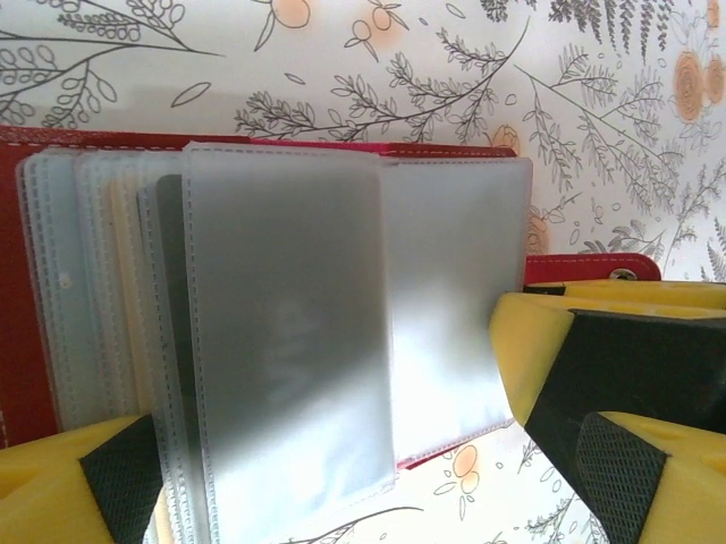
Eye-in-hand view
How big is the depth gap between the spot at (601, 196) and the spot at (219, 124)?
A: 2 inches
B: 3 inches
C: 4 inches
C: 4 inches
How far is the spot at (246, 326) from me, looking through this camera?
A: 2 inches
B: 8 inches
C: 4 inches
C: 4 inches
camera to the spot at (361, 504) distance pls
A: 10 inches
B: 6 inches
B: 6 inches
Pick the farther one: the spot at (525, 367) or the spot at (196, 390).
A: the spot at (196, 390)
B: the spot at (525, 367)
B: the spot at (525, 367)
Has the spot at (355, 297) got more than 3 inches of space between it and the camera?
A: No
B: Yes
B: Yes
